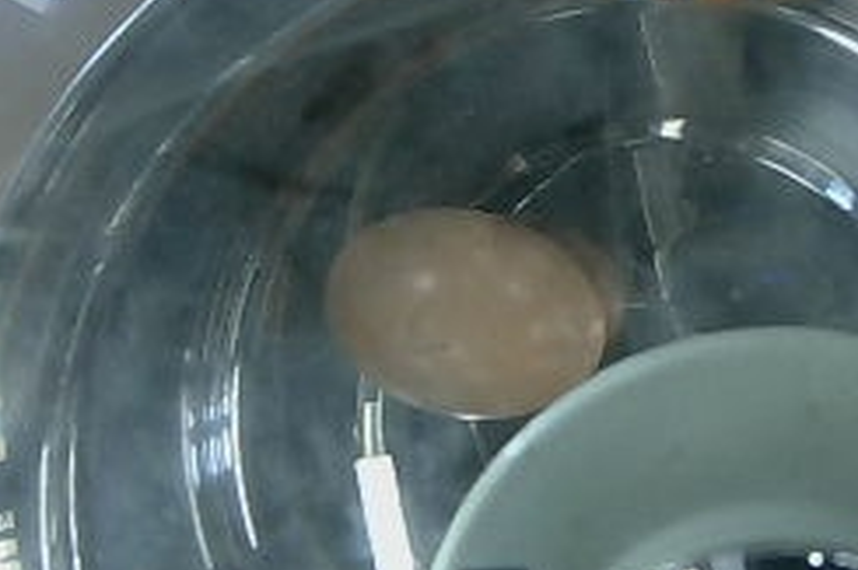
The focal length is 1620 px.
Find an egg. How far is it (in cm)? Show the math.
Pixel: (471, 312)
Opposite edges: (443, 411), (492, 215)
Size in the image = √((492 - 443)² + (411 - 215)²) = 202 px
Physical size ≈ 3.9 cm
Distance from the camera = focal length × physical size / size in the image = 1620 × 3.9 / 202 = 31.3 cm
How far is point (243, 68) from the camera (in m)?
0.245
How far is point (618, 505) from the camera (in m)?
0.152
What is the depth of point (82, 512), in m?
0.239
